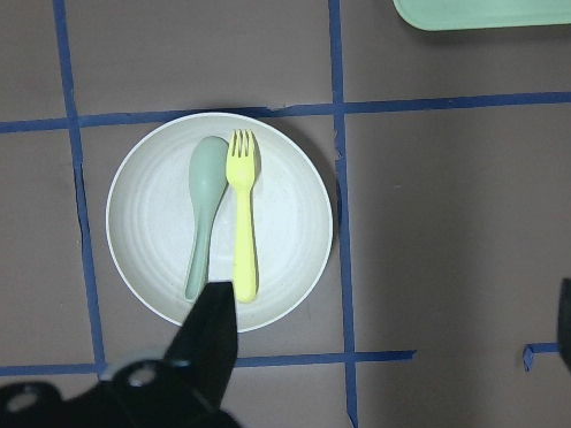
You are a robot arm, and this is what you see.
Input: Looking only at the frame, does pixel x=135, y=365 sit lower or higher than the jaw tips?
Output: lower
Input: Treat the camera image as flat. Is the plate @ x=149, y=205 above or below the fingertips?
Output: above
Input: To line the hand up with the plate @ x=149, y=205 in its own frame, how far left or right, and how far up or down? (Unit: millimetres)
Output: left: 207; down: 66
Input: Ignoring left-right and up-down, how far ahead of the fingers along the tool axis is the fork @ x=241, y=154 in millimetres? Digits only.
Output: 311
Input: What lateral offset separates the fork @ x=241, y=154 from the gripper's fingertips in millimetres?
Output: left: 119
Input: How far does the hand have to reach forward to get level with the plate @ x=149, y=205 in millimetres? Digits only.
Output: 317
